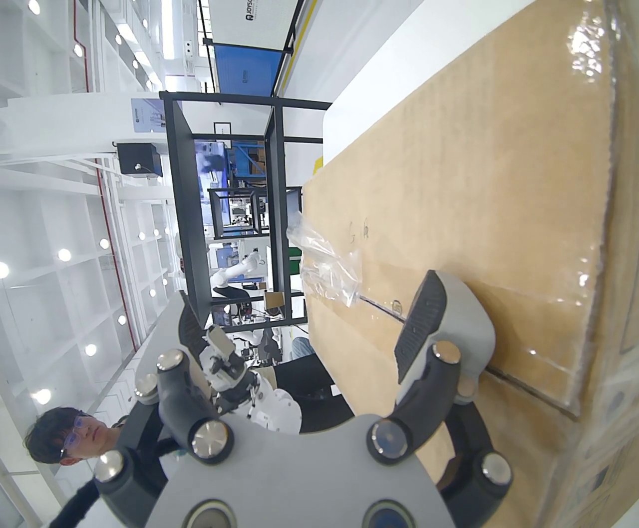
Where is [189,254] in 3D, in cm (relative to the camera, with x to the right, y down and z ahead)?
(-39.7, -4.4, 77.6)

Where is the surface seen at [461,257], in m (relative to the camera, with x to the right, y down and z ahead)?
(0.061, -0.004, 0.097)

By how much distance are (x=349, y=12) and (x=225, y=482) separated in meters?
2.555

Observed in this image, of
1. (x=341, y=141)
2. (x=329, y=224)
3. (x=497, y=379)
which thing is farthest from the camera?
(x=341, y=141)

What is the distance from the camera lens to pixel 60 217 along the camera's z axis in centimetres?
334.5

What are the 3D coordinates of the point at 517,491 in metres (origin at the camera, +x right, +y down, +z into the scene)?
(0.073, 0.078, 0.078)

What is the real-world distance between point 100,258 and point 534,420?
5508 mm

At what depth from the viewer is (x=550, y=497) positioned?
0.067 metres

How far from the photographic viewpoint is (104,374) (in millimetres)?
3942

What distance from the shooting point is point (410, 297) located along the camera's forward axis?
13.0 centimetres

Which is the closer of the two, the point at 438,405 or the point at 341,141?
the point at 438,405

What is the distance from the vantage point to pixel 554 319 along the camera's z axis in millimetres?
66

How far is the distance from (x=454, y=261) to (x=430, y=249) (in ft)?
0.046

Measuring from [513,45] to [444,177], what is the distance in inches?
1.88

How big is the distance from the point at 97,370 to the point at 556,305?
212.64 inches

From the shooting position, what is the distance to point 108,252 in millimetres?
4224

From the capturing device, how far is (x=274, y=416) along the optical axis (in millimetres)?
402

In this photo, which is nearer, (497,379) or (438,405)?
(438,405)

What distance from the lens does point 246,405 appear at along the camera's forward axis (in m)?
0.378

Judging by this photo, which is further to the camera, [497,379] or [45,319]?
[45,319]

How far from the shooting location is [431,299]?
0.090m

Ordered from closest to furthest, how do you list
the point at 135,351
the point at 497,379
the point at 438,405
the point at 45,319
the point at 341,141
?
the point at 438,405
the point at 497,379
the point at 341,141
the point at 45,319
the point at 135,351
